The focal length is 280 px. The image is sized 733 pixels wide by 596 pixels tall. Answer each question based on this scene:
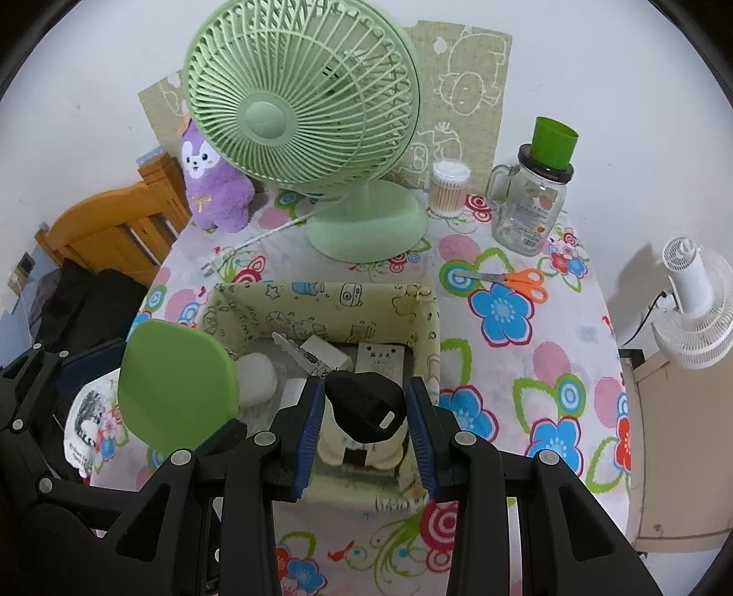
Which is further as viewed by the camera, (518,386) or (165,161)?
(165,161)

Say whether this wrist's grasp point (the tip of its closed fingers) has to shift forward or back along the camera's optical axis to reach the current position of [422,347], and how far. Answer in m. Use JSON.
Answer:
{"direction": "forward", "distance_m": 0.073}

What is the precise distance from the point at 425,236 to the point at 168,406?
34.8 centimetres

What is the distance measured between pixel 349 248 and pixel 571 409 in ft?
1.073

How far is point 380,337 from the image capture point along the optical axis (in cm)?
25.5

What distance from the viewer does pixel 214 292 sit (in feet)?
0.741

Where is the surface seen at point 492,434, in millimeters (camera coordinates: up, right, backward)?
(-114, 122, -231)

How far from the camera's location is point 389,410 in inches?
4.43

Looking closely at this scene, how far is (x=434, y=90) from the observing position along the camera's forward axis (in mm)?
286

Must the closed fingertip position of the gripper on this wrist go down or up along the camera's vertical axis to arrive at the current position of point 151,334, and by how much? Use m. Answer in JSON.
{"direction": "up", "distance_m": 0.025}

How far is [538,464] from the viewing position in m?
0.060

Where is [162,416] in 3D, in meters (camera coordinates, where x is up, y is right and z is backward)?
(-0.054, -0.106, -0.113)

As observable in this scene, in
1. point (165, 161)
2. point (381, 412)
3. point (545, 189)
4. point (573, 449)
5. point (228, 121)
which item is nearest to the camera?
point (381, 412)

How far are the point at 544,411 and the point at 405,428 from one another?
6.03 inches

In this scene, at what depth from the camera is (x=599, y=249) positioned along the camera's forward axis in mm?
451

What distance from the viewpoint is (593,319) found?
0.913 ft

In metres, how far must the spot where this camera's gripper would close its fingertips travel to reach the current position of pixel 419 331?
0.103

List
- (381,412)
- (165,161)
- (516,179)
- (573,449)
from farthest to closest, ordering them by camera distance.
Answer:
(165,161) > (516,179) > (573,449) > (381,412)

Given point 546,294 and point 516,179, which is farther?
point 546,294

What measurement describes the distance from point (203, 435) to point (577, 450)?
32.3 centimetres

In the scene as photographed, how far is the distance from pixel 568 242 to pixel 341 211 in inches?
13.91

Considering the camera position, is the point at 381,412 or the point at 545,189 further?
the point at 545,189

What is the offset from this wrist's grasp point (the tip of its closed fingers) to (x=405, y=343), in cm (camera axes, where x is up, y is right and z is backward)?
(0.9, 3.7, -13.1)

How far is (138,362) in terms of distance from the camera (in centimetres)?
12.2

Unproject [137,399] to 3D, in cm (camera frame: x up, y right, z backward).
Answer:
(-4.9, -12.9, -11.6)

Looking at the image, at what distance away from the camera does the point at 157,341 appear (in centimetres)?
12.4

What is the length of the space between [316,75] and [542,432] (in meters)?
0.352
